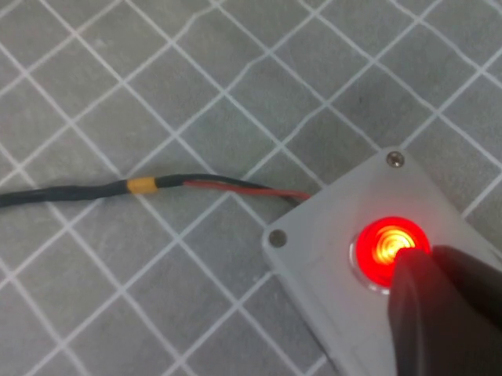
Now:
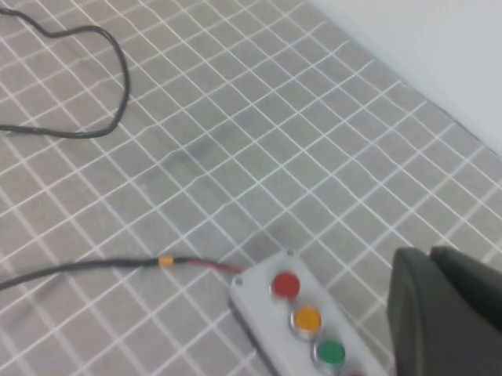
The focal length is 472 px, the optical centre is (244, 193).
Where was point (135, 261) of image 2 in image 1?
[89, 188]
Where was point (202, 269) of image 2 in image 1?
[215, 195]
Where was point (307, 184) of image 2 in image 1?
[417, 5]
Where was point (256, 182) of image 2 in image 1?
[310, 12]
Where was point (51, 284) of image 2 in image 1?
out of view
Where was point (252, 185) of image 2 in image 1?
[303, 19]
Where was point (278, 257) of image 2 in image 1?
[371, 167]
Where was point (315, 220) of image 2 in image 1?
[437, 77]
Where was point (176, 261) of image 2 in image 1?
[161, 183]
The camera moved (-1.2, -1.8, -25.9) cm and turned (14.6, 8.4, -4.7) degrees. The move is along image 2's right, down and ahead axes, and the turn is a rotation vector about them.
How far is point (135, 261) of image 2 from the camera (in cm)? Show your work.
In image 1: (89, 188)
Lens distortion: small
Corrected for the turn = (89, 188) rotated by (-14.6, -8.4, 4.7) degrees = (-2, 297)
Shift in x = -2 − 135 = -137 px
Pixels from centre = -2 − 244 = -246 px
Depth = (focal length × move right − pixels from centre × move ahead) ÷ shift = (472 × (-1.2) − (-246) × (-25.9)) ÷ (-137) = (-566.4 − 6371.4) ÷ (-137) = -6937.8 ÷ (-137) = 50.6 cm
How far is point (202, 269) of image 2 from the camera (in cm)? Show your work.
In image 1: (215, 195)
Lens distortion: small
Corrected for the turn = (215, 195) rotated by (-14.6, -8.4, 4.7) degrees = (137, 314)
Shift in x = 137 − 202 = -65 px
Pixels from centre = 137 − 244 = -107 px
Depth = (focal length × move right − pixels from centre × move ahead) ÷ shift = (472 × (-1.2) − (-107) × (-25.9)) ÷ (-65) = (-566.4 − 2771.3) ÷ (-65) = -3337.7 ÷ (-65) = 51.3 cm
